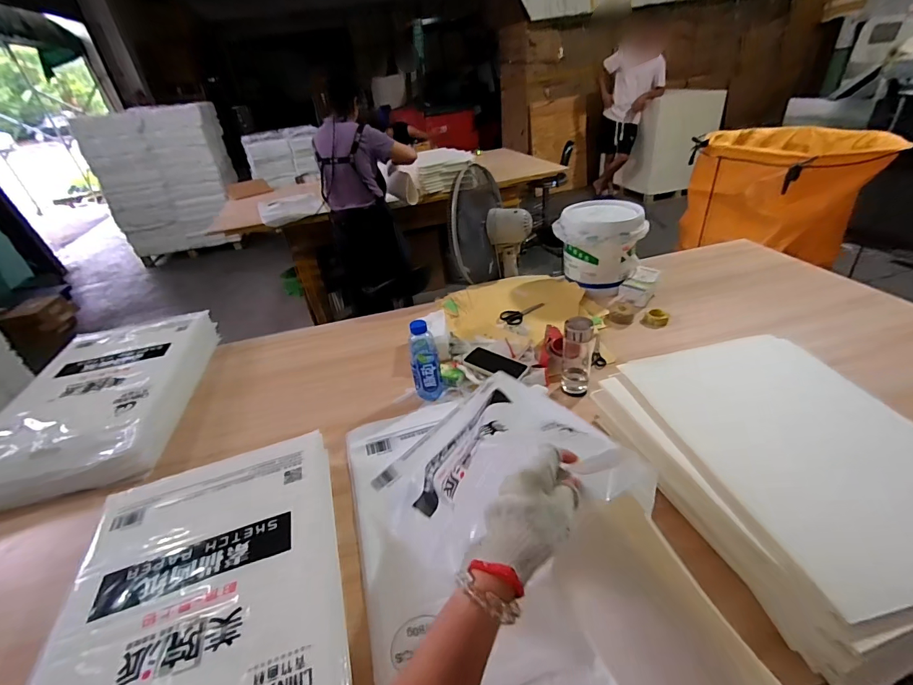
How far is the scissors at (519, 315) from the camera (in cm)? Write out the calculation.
Edge pixels: (499, 316), (543, 306)
True span across the view ≈ 13.7 cm
Span in pixels = √((543 − 499)² + (316 − 306)²) = 45 px
Focal length ≈ 410 px
Distance from the camera = focal length × true span / span in pixels = 410 × 13.7 / 45 = 124.8 cm
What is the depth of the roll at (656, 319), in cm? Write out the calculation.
Edge pixels: (641, 319), (669, 319)
True span across the view ≈ 8.1 cm
Span in pixels = 669 − 641 = 28 px
Distance from the camera = focal length × true span / span in pixels = 410 × 8.1 / 28 = 118.6 cm
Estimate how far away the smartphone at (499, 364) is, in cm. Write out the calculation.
Edge pixels: (466, 355), (522, 376)
True span across the view ≈ 15.5 cm
Span in pixels = √((522 − 466)² + (376 − 355)²) = 60 px
Distance from the camera = focal length × true span / span in pixels = 410 × 15.5 / 60 = 105.9 cm
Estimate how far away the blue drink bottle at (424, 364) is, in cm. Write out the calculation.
Edge pixels: (417, 319), (432, 401)
True span across the view ≈ 19.9 cm
Span in pixels = √((432 − 417)² + (401 − 319)²) = 83 px
Distance from the camera = focal length × true span / span in pixels = 410 × 19.9 / 83 = 98.3 cm
